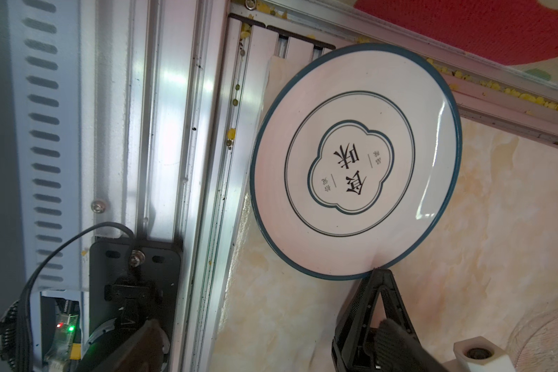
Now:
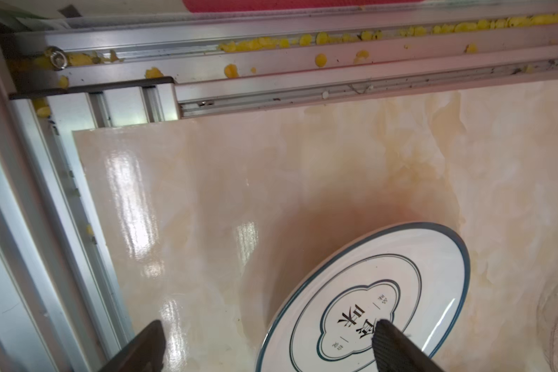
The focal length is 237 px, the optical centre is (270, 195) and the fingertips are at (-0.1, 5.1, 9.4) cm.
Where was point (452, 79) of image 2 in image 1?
[511, 130]
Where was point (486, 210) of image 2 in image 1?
[504, 235]
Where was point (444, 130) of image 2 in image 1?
[499, 161]
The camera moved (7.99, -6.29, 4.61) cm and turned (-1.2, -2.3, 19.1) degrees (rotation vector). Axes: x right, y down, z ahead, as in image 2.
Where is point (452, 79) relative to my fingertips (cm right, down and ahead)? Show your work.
Match in image 1: (511, 130)
Lens distortion: small
Corrected for the turn = (511, 130) rotated by (1.2, 2.3, -19.1) degrees = (496, 41)
Disparity in x = 496 - 452 = 44 px
Pixels from centre = 496 - 270 = 226 px
Depth = (focal length * move right - pixels from centre * move ahead) / disparity = (237 * 7.99 - 226 * 4.61) / 44 = (1893.63 - 1041.86) / 44 = 851.77 / 44 = 19.4 cm
Right of the camera ~ 15.0 cm
Down from the camera ~ -8.9 cm
From the fingertips = (right, down, depth) - fingertips = (15.0, -8.9, 19.4) - (-0.1, 5.1, 9.4) = (15.1, -14.0, 10.0) cm
Is that point where the fingertips would close? no
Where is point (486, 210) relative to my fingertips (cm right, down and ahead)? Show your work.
Match in image 1: (504, 235)
Lens distortion: small
Corrected for the turn = (504, 235) rotated by (1.2, 2.3, -19.1) degrees = (523, 148)
Disparity in y = 148 - 210 = -62 px
Pixels from centre = 148 - 195 = -47 px
Depth = (focal length * move down - pixels from centre * move ahead) / disparity = (237 * (-6.29) - (-47) * 4.61) / (-62) = (-1490.73 - (-216.67)) / (-62) = -1274.06 / (-62) = 20.5 cm
Right of the camera = (x - centre x) * depth / focal length = (486 - 270) * 20.5 / 237 = 18.7 cm
Down from the camera = (y - centre y) * depth / focal length = (210 - 195) * 20.5 / 237 = 1.3 cm
From the fingertips = (right, down, depth) - fingertips = (18.7, 1.3, 20.5) - (-0.1, 5.1, 9.4) = (18.8, -3.8, 11.1) cm
Is that point where the fingertips would close? no
